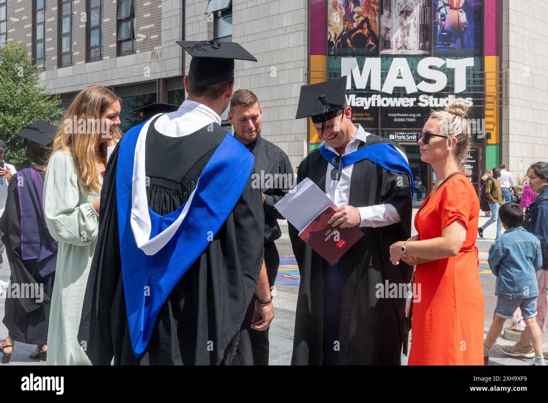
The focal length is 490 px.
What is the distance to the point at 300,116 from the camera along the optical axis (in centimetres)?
331

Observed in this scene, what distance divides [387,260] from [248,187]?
4.41 ft

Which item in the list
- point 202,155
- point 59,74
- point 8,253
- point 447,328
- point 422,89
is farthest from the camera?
point 59,74

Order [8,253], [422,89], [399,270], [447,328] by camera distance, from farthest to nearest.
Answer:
1. [422,89]
2. [8,253]
3. [399,270]
4. [447,328]

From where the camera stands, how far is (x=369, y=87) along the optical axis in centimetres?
1955

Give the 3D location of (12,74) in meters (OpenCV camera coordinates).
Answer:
(-11.22, -5.43, 20.95)

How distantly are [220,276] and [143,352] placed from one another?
1.57 ft

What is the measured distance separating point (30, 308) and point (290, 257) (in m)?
6.89

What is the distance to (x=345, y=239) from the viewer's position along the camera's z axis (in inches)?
119

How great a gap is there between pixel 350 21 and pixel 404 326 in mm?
18126

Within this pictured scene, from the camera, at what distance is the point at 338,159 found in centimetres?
330

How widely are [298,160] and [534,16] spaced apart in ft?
37.7

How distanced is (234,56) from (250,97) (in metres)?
1.28

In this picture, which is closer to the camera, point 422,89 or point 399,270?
point 399,270

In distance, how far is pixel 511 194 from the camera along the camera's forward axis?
49.6 feet

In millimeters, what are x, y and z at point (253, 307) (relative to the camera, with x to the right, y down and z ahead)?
(-113, 571, 2643)

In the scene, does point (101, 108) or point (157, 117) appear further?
point (101, 108)

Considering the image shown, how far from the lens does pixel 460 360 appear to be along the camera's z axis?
2.65m

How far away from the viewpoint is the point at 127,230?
7.23 ft

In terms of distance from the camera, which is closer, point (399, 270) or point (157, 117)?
point (157, 117)

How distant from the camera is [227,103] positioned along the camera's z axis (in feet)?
8.09

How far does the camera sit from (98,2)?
2467 cm

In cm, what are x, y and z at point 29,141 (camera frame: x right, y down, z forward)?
(-223, -55, 446)
